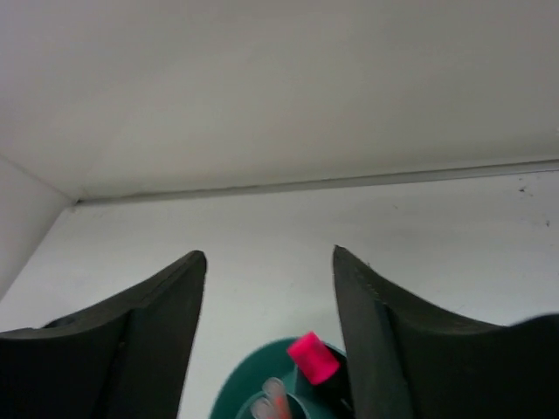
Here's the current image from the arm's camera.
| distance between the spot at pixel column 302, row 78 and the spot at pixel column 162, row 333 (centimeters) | 34 |
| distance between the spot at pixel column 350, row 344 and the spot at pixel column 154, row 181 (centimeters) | 65 |
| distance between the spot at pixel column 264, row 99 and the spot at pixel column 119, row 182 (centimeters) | 47 |
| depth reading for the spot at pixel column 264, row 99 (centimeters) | 42 |
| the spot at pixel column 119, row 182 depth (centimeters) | 74 |
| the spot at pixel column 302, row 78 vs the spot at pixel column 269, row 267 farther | spot at pixel column 269, row 267 |
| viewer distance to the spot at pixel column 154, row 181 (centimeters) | 69 |
